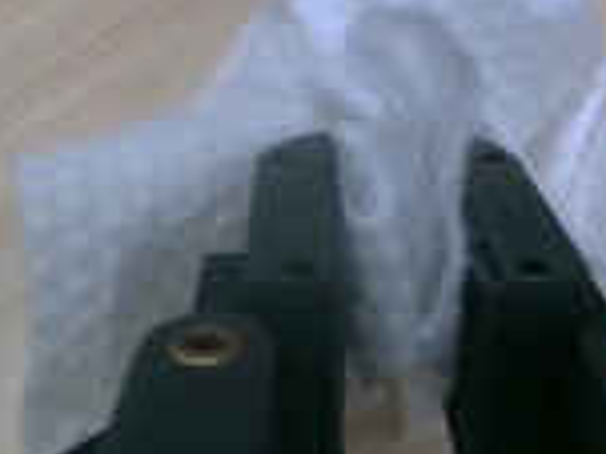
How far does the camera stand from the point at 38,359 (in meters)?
0.101

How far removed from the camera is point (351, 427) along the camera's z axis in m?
0.107

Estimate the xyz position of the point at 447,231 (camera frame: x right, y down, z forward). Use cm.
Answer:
(1.5, 0.0, 9.2)

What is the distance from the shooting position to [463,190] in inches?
3.66

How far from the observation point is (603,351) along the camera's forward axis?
68mm

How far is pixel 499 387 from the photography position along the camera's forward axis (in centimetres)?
7.6

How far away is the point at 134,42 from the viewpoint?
0.146 metres

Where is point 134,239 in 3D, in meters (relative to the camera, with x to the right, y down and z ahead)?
(-0.020, 0.001, 0.103)

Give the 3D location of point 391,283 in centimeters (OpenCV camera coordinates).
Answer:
(0.9, 0.6, 9.0)

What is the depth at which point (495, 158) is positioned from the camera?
98 millimetres

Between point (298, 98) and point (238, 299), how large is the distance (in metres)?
0.042

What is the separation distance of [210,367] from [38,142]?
7.9 centimetres

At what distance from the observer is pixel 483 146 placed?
0.333 feet

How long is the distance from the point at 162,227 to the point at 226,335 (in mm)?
38

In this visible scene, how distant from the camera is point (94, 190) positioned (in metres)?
0.103

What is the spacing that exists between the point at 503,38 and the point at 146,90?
0.192 ft

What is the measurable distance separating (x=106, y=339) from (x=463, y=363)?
0.042 meters
